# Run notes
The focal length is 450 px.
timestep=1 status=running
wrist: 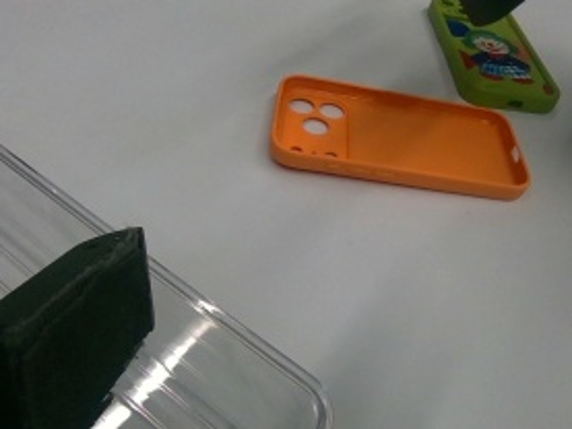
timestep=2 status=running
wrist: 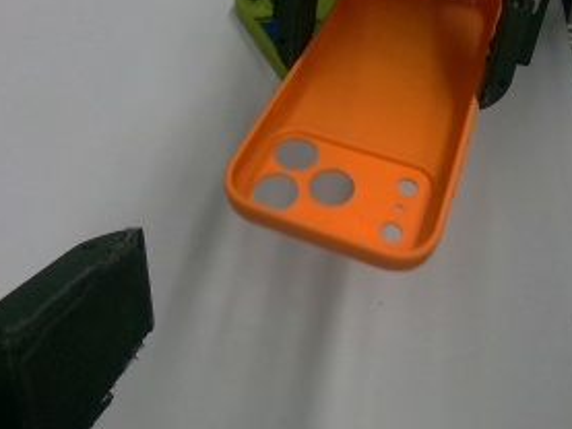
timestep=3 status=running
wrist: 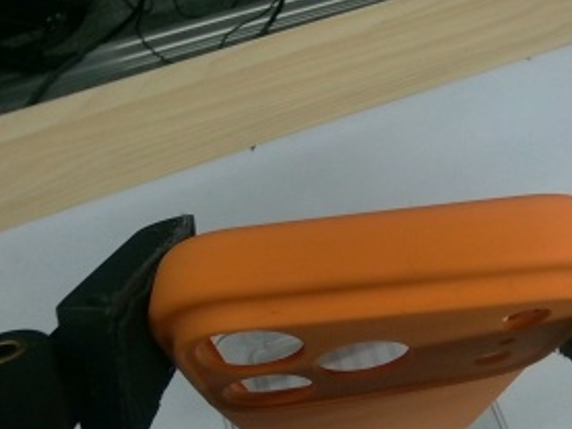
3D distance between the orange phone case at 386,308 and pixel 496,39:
13 in.
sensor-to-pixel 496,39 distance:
13 in.
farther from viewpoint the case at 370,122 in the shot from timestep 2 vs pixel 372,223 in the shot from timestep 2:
The case at 370,122 in the shot from timestep 2.
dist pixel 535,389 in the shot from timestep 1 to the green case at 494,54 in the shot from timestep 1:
10 in.
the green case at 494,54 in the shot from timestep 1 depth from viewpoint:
13 in.
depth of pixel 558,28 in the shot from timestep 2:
13 in.
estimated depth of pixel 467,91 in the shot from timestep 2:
7 in.
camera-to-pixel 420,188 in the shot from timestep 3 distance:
11 in.
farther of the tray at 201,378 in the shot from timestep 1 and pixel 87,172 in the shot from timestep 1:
Pixel 87,172 in the shot from timestep 1.
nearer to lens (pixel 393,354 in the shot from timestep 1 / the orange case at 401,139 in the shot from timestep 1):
Pixel 393,354 in the shot from timestep 1.
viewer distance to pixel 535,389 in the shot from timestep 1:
7 in.
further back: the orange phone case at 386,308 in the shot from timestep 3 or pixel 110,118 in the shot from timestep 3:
Pixel 110,118 in the shot from timestep 3.
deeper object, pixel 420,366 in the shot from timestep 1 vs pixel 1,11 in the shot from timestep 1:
Pixel 1,11 in the shot from timestep 1.
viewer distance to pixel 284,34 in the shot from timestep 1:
14 in.
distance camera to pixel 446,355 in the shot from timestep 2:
9 in.
